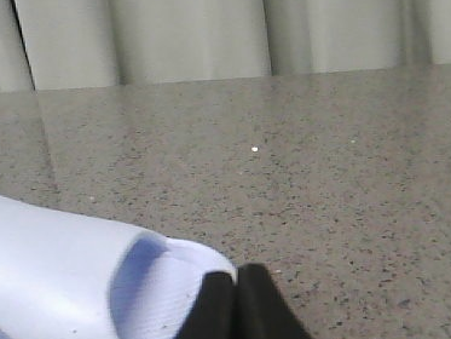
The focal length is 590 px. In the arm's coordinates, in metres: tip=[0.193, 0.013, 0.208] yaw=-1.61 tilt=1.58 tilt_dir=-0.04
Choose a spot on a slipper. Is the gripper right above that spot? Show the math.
Slipper: at (21, 314)
Going straight down, the gripper lands: below the picture
Error right in the picture ~ -0.081 m
Error up in the picture ~ 0.080 m
Picture right, in the arm's axes = (cos(yaw), sin(yaw)) = (cos(-1.61), sin(-1.61)) = (-0.039, -0.999)
Picture up, in the arm's axes = (-sin(yaw), cos(yaw)) = (0.999, -0.039)
Move = error right * picture right + error up * picture up = -0.081 * (-0.039, -0.999) + 0.080 * (0.999, -0.039) = (0.083, 0.078) m
Goal = tip + move = (0.193, 0.013) + (0.083, 0.078) = (0.276, 0.091) m
Length of the move = sqrt(0.083**2 + 0.078**2) = 0.114 m
Lined up (within 0.02 m)? 0.114 >= 0.02, so no
